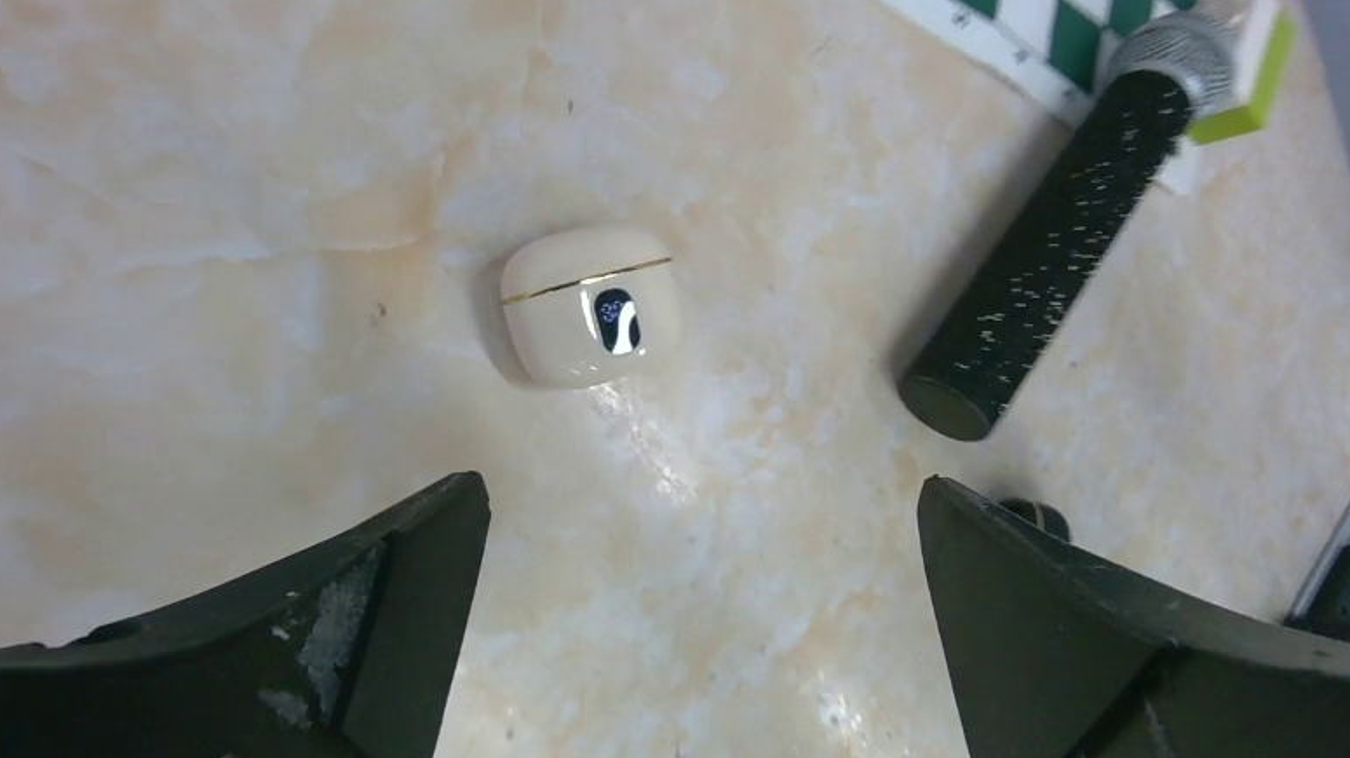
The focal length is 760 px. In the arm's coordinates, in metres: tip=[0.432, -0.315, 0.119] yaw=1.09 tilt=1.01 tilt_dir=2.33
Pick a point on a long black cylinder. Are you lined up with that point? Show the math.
Long black cylinder: at (979, 356)
Where the gripper would land if it went straight down: (553, 479)
Offset right in the picture ~ 0.150 m
Offset up in the picture ~ 0.045 m
Picture right, in the arm's axes = (cos(yaw), sin(yaw)) = (cos(1.09), sin(1.09)) = (0.462, 0.887)
Picture up, in the arm's axes = (-sin(yaw), cos(yaw)) = (-0.887, 0.462)
Move = offset right * picture right + offset up * picture up = 0.150 * (0.462, 0.887) + 0.045 * (-0.887, 0.462) = (0.029, 0.154) m
New position = tip + move = (0.432, -0.315) + (0.029, 0.154) = (0.461, -0.161) m
Distance to move = sqrt(0.029**2 + 0.154**2) = 0.157 m
Lined up (within 0.02 m)? 0.157 >= 0.02, so no
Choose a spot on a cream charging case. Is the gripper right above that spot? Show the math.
Cream charging case: at (589, 295)
Where the gripper would land if it went straight down: (553, 479)
Offset right in the picture ~ 0.000 m
Offset up in the picture ~ 0.053 m
Picture right, in the arm's axes = (cos(yaw), sin(yaw)) = (cos(1.09), sin(1.09)) = (0.462, 0.887)
Picture up, in the arm's axes = (-sin(yaw), cos(yaw)) = (-0.887, 0.462)
Move = offset right * picture right + offset up * picture up = 0.000 * (0.462, 0.887) + 0.053 * (-0.887, 0.462) = (-0.047, 0.024) m
New position = tip + move = (0.432, -0.315) + (-0.047, 0.024) = (0.385, -0.291) m
Distance to move = sqrt((-0.047)**2 + 0.024**2) = 0.053 m
Lined up (within 0.02 m)? 0.053 >= 0.02, so no
